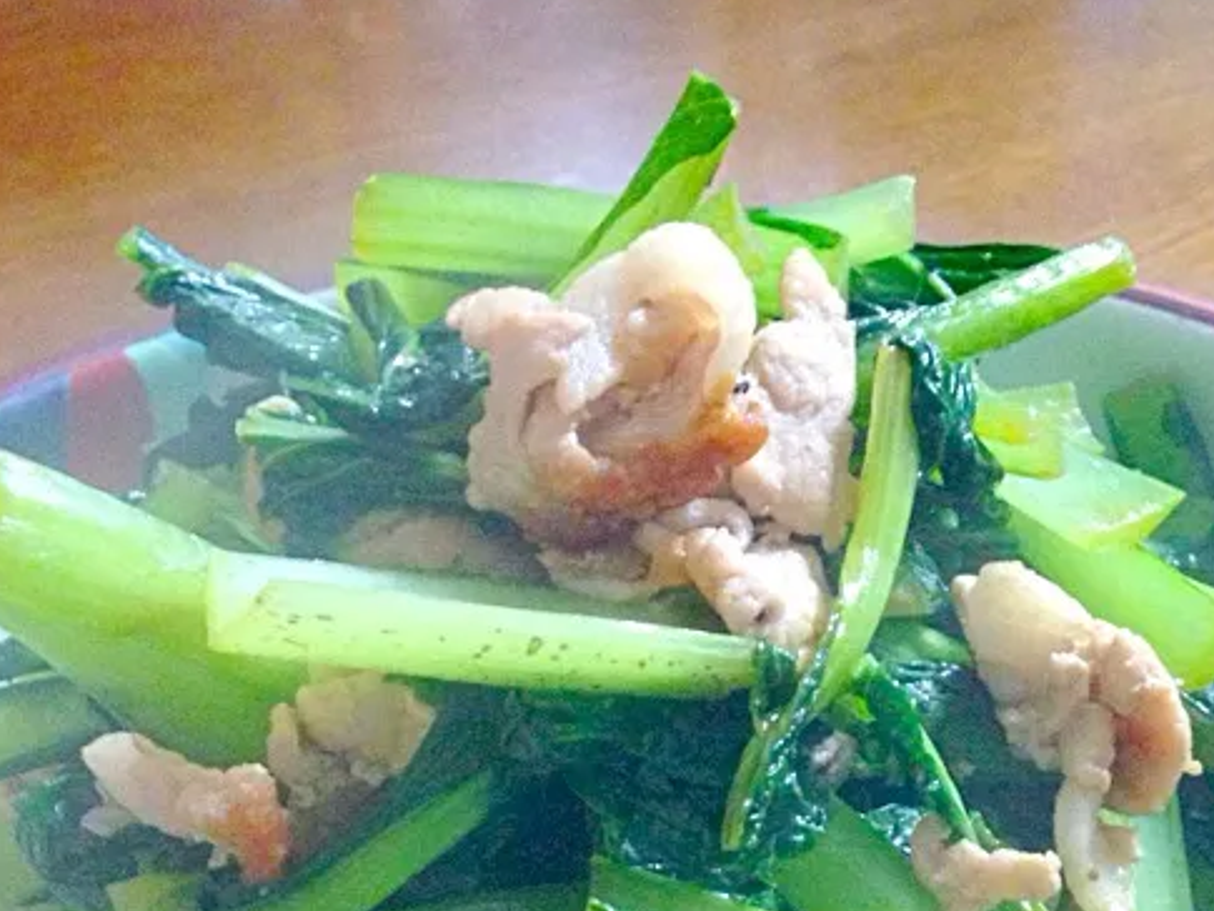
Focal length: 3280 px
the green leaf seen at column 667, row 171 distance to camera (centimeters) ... 29.3
